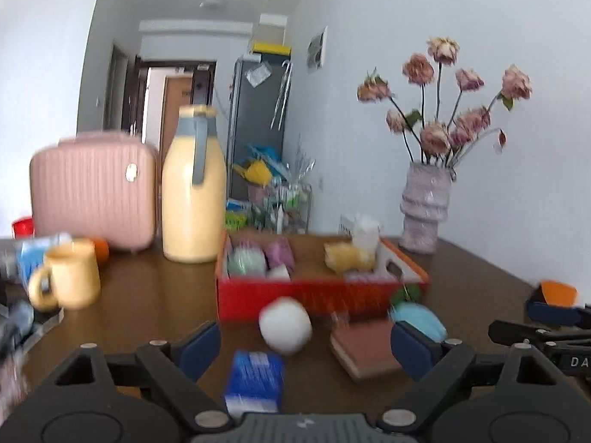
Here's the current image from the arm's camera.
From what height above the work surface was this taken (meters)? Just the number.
0.259
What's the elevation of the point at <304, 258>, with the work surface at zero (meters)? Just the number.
0.016
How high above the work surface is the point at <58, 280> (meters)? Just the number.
0.048
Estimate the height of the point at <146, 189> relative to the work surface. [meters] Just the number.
0.143
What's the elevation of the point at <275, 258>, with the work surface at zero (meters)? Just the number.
0.037
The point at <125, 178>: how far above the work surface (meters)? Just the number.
0.167
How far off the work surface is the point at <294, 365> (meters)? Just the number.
0.000
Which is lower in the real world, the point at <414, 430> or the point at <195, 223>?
point at <195, 223>
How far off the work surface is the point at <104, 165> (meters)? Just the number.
0.196
